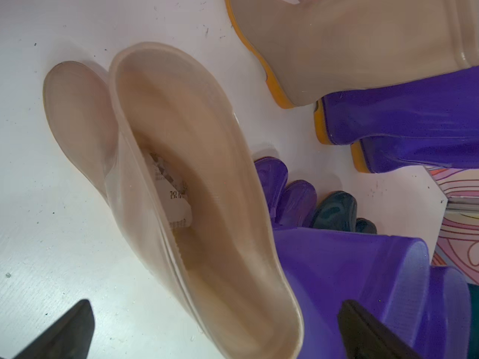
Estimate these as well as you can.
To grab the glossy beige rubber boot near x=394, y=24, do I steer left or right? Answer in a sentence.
Relative to the end effector, the glossy beige rubber boot near x=394, y=24 falls on the right.
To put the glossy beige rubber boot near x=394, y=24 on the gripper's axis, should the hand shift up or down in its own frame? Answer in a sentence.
In the tool frame, the vertical direction toward the glossy beige rubber boot near x=394, y=24 is up.
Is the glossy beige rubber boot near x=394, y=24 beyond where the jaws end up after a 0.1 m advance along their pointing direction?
yes
